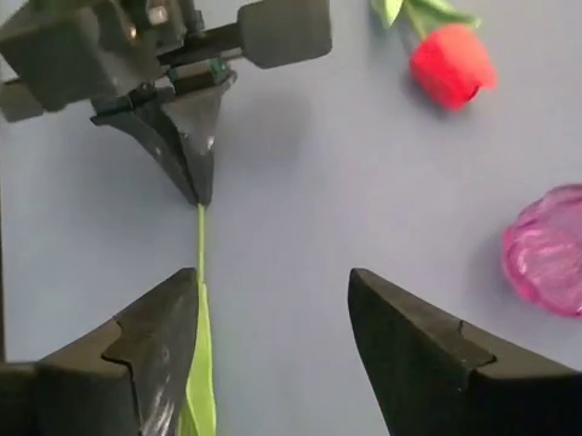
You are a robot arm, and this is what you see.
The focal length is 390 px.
In a sideways sweep starting at the far right edge of the camera view, does the gripper line up with the purple vase after or before its current spot? -> before
Taking the gripper as zero, is the purple vase's sideways error toward the camera's left or right? -> right
